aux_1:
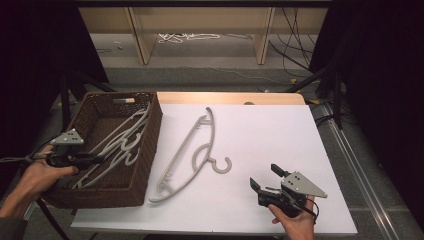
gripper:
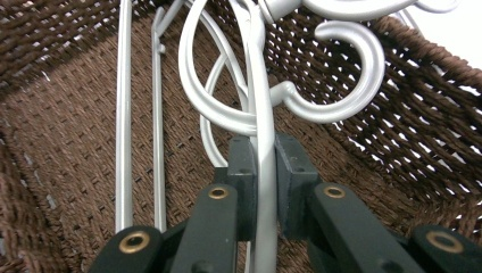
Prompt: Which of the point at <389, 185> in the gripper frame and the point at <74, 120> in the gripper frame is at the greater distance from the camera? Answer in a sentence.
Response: Out of the point at <389, 185> in the gripper frame and the point at <74, 120> in the gripper frame, the one further from the camera is the point at <74, 120> in the gripper frame.

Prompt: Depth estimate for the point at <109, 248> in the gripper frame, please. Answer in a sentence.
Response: Along the camera's viewing axis, the point at <109, 248> in the gripper frame is 5.5 centimetres out.

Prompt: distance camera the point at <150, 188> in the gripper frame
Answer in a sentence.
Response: Relative to the camera, the point at <150, 188> in the gripper frame sits at a depth of 21.9 centimetres.

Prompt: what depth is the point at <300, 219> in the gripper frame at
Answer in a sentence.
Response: The picture puts the point at <300, 219> in the gripper frame at a depth of 8.1 centimetres.

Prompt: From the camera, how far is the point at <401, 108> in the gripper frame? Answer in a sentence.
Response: The point at <401, 108> in the gripper frame has a depth from the camera of 16.5 centimetres.

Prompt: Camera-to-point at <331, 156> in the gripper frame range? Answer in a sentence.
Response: The distance between the lens and the point at <331, 156> in the gripper frame is 22.5 centimetres.

